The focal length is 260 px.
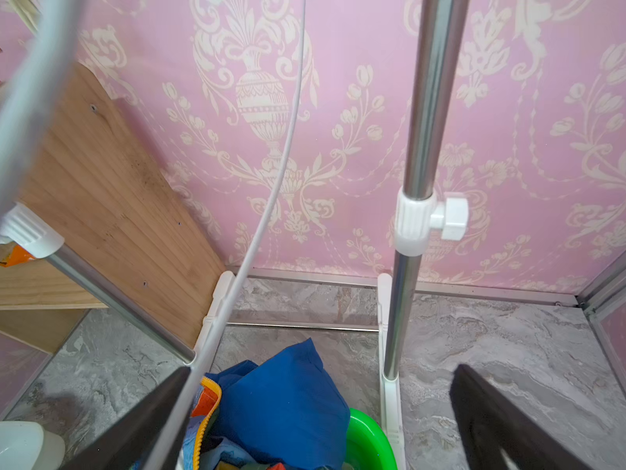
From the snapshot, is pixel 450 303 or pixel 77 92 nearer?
pixel 77 92

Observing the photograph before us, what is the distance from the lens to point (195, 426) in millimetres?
283

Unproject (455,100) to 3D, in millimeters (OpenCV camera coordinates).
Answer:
(183, -161, 331)

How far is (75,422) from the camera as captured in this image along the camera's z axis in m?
0.522

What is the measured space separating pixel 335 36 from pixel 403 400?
0.527 meters

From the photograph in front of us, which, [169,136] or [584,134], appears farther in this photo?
[169,136]

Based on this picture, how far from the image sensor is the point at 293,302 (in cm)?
61.6

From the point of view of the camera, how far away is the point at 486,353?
48.5cm

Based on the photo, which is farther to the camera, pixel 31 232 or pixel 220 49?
pixel 220 49

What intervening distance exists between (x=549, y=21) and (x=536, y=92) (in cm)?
6.8

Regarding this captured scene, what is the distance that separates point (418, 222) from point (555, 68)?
282 mm

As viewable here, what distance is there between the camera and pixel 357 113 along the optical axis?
14.56 inches

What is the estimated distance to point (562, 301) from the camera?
53.4 centimetres

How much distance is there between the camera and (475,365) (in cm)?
47.6

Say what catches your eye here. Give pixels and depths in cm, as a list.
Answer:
- pink wall (573, 102): 30.6 cm
- green basket (366, 440): 36.3 cm

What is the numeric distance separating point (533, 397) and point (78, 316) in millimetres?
1011

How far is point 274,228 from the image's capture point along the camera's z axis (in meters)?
0.584

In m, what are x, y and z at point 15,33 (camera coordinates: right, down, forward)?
(-0.442, -0.279, 0.396)
